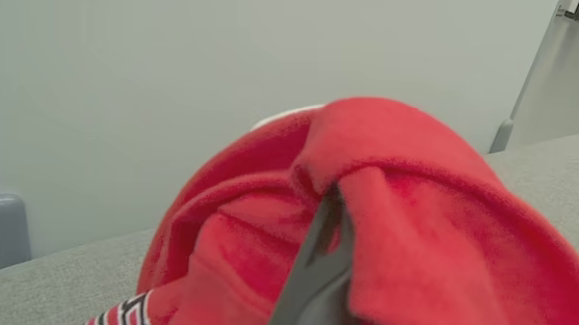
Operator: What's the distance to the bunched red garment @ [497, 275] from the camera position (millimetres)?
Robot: 85 millimetres
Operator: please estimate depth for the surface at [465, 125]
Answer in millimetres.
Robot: 1006 millimetres
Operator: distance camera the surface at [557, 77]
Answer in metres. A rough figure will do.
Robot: 2.43 metres
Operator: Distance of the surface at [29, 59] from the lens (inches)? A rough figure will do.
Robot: 21 inches
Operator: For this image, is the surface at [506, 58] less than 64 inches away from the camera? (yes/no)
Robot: Yes
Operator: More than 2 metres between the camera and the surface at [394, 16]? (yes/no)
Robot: No
